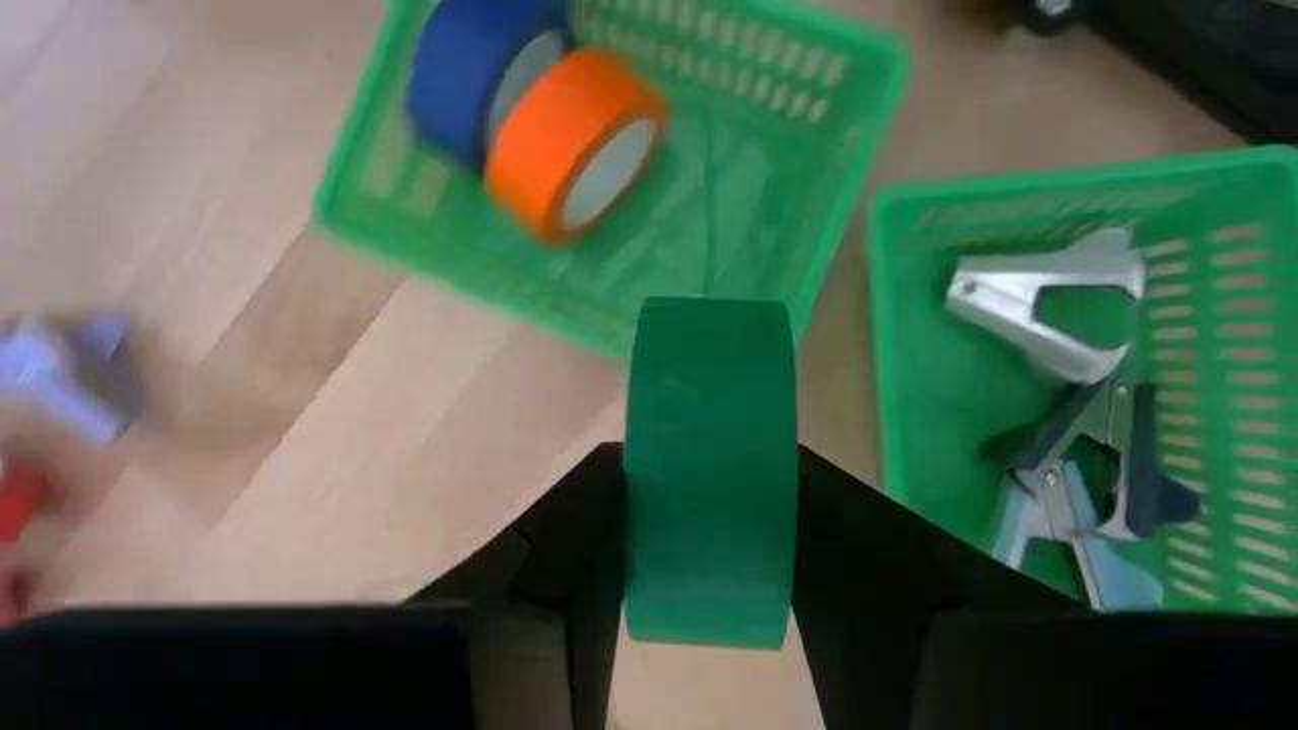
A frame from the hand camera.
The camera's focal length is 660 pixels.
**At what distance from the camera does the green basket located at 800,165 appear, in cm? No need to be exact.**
24 centimetres, roughly.

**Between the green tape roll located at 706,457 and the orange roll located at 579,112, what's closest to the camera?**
Should be the green tape roll.

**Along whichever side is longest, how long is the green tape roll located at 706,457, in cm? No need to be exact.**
Around 6 centimetres long.

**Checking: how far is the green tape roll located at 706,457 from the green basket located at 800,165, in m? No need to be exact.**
My estimate is 0.17 metres.

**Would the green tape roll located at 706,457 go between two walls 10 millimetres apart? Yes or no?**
no

